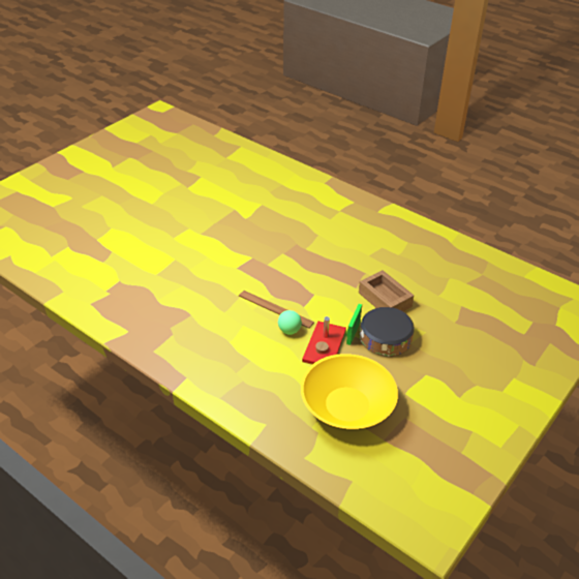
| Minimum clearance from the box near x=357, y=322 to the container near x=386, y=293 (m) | 0.045 |
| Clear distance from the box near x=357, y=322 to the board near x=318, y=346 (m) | 0.008 |
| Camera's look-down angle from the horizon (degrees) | 42 |
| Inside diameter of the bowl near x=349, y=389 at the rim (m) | 0.133 |
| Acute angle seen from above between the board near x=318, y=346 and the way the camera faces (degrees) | 17 |
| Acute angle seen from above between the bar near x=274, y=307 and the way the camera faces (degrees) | 58 |
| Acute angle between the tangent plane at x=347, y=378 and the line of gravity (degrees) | 51 |
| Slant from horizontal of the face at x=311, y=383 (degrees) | 46 |
